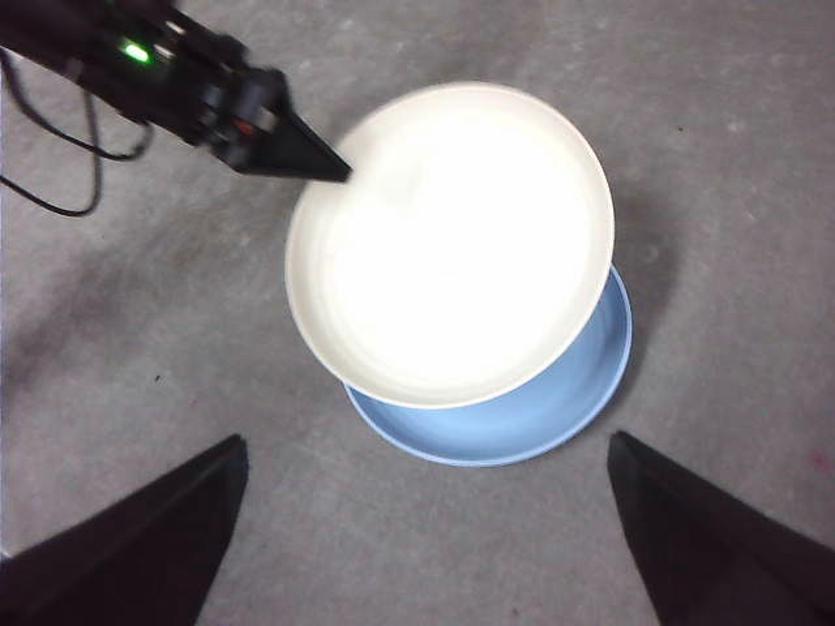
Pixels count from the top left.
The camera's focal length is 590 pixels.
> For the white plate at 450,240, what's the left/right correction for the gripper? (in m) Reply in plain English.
Taken left-right from the claw, the white plate at 450,240 is located 0.014 m to the right.
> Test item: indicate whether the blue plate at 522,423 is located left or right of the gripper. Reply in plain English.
The blue plate at 522,423 is positioned to the gripper's right.
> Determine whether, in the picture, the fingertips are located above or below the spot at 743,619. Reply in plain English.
In the picture, the fingertips are above the spot at 743,619.
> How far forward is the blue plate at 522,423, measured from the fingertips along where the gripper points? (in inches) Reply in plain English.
In the gripper's forward direction, the gap from the tips to the blue plate at 522,423 measures 8.6 in.
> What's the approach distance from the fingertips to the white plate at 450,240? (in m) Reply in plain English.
The remaining forward travel before the fingers are even with the white plate at 450,240 is 0.258 m.
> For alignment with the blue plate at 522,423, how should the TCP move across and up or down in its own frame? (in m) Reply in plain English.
In the gripper frame, pointing the fingers straight at the blue plate at 522,423 calls for a shift of 0.060 m to the right and 0.130 m down.
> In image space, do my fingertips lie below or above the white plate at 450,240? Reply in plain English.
The fingertips appear below the white plate at 450,240 in the camera image.
